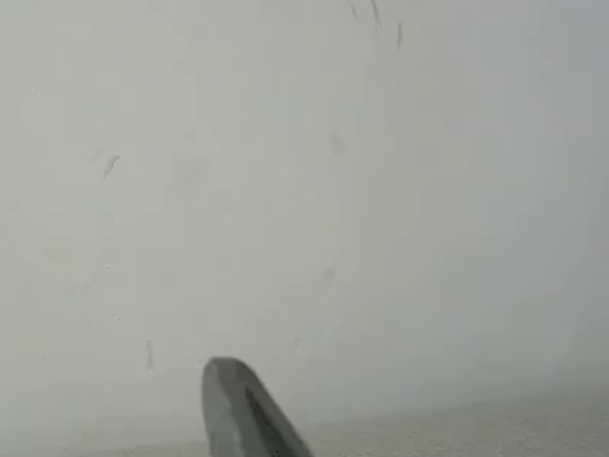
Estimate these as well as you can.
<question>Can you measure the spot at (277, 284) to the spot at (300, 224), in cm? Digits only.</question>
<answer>4.5</answer>
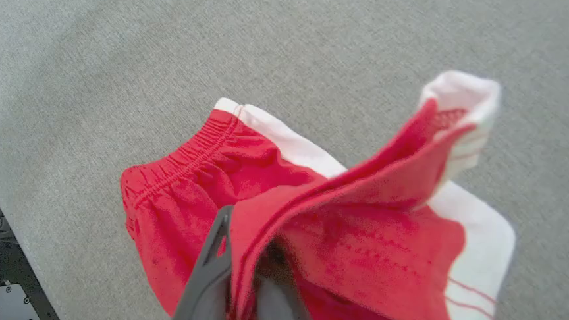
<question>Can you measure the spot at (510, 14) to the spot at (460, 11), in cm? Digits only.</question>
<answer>4.2</answer>
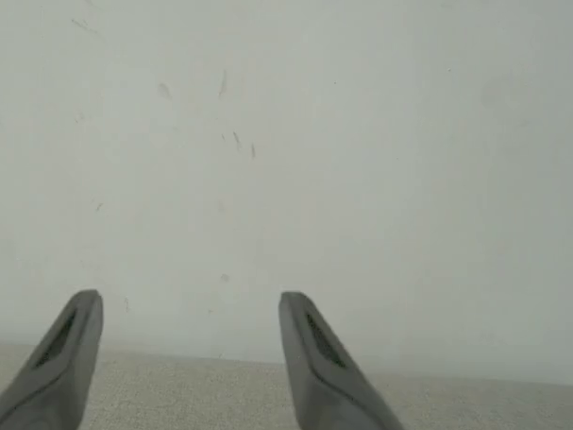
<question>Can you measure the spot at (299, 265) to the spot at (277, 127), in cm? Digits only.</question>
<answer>16.0</answer>
